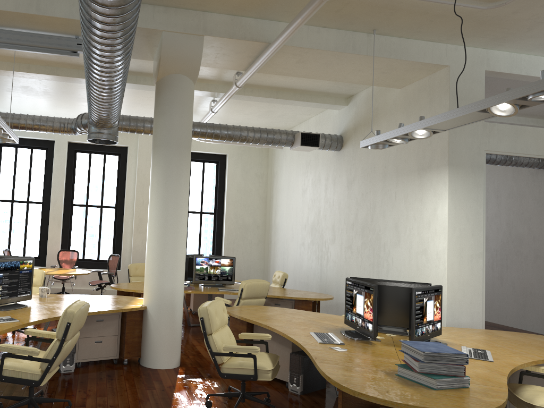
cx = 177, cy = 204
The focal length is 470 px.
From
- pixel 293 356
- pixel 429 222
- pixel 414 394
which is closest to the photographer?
pixel 414 394

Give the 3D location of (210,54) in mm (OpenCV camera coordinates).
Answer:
(440, -2043, 6435)

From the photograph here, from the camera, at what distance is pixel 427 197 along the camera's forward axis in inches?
262

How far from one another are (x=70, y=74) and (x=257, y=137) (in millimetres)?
3564

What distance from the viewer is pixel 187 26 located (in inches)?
228

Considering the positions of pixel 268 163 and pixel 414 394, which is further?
pixel 268 163

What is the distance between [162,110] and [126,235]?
678 centimetres

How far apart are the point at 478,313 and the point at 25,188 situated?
15.3 metres

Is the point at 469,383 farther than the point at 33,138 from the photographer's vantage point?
No

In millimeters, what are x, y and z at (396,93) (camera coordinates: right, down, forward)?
(3491, -1764, 7538)

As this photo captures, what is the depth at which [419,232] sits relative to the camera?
6.77 meters

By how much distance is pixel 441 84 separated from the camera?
6518 mm

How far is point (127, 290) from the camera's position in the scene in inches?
298

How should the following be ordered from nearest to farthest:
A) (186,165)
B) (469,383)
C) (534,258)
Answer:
(469,383) < (186,165) < (534,258)

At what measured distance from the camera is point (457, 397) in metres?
2.94

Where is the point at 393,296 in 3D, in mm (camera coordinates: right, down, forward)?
(2303, 988, 5022)

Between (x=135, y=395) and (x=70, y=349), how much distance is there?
1100 millimetres

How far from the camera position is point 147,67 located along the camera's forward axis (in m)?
7.92

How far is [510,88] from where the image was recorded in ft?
13.3

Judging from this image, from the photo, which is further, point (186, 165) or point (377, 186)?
point (377, 186)

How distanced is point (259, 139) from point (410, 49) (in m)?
3.12

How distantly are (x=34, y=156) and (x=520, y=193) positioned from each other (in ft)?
50.0

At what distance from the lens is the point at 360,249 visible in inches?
326
